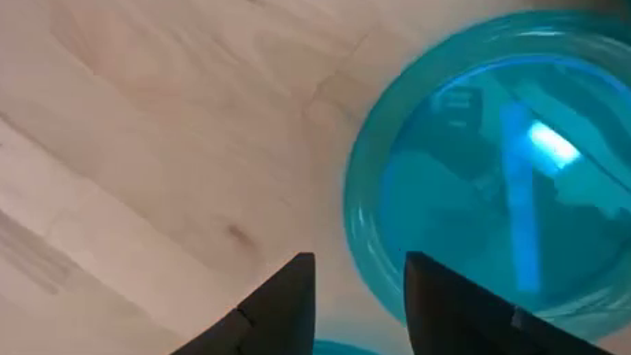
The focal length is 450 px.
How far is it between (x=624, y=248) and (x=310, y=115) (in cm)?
15.9

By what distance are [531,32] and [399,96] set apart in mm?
58

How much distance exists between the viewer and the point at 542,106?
18.9cm

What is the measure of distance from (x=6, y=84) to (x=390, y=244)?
19.6 cm

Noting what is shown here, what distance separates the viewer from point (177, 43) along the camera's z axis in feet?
0.633

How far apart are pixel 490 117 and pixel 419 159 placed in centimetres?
3.5

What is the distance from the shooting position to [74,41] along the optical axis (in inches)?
7.74

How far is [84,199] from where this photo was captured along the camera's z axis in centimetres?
22.0

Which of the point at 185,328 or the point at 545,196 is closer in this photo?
the point at 545,196

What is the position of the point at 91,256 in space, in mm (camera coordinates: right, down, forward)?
(-118, 42, 230)

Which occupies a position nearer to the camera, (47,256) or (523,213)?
(523,213)

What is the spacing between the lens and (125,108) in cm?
20.4

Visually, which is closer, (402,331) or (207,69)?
(207,69)

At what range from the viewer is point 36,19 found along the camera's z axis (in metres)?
0.195

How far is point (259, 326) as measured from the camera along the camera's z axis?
6.6 centimetres

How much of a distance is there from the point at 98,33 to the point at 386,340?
203 mm

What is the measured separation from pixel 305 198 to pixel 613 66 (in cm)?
14.1

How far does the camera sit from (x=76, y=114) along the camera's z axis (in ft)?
0.678

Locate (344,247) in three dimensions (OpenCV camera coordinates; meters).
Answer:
(0.014, 0.034, 0.216)

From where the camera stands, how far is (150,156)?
21.0 centimetres

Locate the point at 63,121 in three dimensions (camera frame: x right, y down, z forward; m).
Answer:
(-0.119, -0.026, 0.208)
